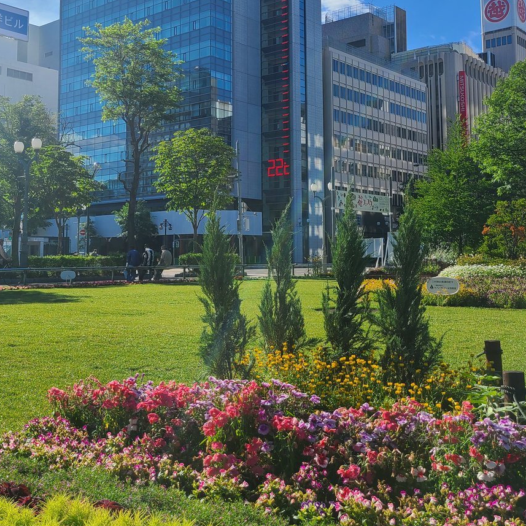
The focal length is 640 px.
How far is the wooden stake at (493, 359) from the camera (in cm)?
607.4
